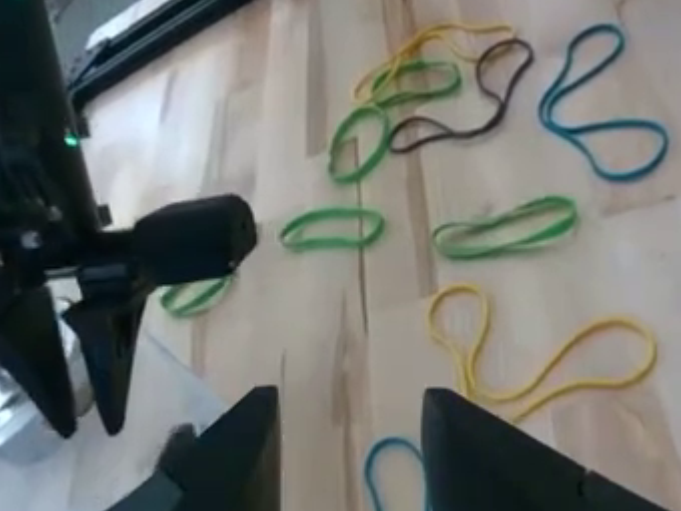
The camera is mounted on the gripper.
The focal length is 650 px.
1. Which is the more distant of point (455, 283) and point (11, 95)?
Point (455, 283)
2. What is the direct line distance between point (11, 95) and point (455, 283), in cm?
23.1 centimeters
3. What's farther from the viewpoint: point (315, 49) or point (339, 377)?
Point (315, 49)
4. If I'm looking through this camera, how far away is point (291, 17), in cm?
62.0 centimeters
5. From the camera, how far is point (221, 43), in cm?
66.9 centimeters
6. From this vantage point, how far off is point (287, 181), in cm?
48.2 centimeters
